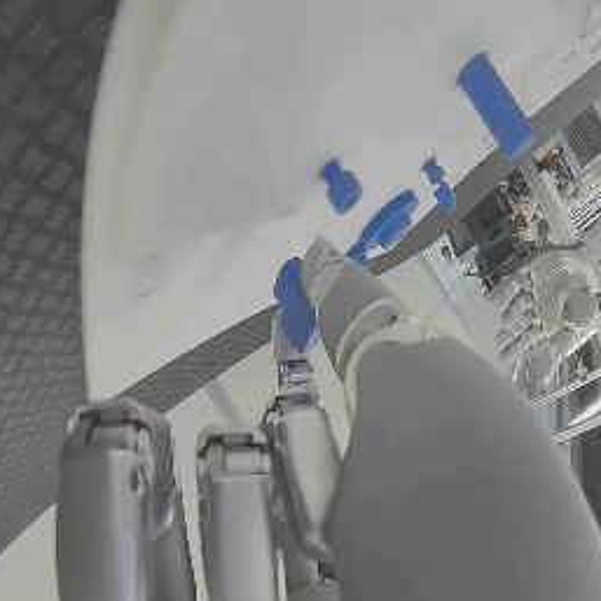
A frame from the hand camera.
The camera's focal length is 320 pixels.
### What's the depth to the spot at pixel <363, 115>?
~11.2cm

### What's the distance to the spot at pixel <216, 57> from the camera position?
~6.0cm

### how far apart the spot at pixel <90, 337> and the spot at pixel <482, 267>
~208.7cm

